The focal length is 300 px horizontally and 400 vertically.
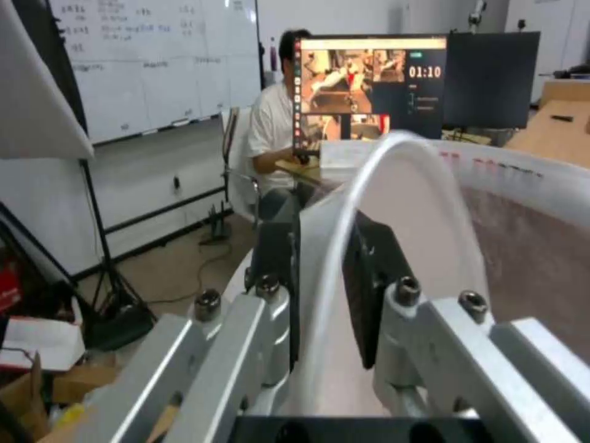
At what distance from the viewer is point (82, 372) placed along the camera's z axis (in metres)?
1.477

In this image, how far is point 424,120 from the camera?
128.9 cm

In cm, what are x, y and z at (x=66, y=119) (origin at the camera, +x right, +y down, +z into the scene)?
(-92.0, -30.9, 119.7)

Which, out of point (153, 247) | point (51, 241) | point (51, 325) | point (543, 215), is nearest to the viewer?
point (543, 215)

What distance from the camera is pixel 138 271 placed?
8.344 feet

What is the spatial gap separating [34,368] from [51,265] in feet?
4.337

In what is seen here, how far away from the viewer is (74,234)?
2.369 meters

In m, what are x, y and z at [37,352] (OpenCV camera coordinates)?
(-1.158, 0.444, 1.334)

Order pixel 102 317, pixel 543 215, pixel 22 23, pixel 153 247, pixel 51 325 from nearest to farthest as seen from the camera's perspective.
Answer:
pixel 543 215 → pixel 22 23 → pixel 51 325 → pixel 102 317 → pixel 153 247

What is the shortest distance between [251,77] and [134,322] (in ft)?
6.713

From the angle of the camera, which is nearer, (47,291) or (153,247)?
(47,291)

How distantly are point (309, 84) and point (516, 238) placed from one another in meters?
1.141

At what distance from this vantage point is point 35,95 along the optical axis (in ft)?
3.719

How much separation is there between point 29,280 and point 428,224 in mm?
2707

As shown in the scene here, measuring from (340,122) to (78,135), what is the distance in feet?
3.618

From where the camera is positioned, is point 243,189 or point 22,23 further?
point 243,189

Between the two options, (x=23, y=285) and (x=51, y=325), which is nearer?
(x=51, y=325)

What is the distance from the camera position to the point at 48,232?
7.393 ft

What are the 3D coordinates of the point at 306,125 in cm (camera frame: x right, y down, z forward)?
(5.6, -30.6, 127.4)

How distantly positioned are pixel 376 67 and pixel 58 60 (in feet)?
4.404

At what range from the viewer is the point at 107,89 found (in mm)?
2186

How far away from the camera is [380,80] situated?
4.123ft

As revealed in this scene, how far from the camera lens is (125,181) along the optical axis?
2537 millimetres
